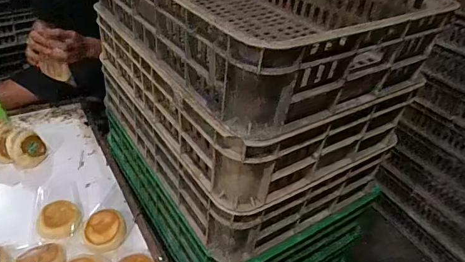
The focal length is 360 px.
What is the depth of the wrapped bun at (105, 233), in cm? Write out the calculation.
Opposite edges: (83, 230), (126, 230)
Actual span ≈ 10.0 cm
Apparent span = 126 − 83 = 43 px
Distance from the camera = focal length × actual span ÷ apparent span = 360 × 10.0 ÷ 43 = 83.7 cm
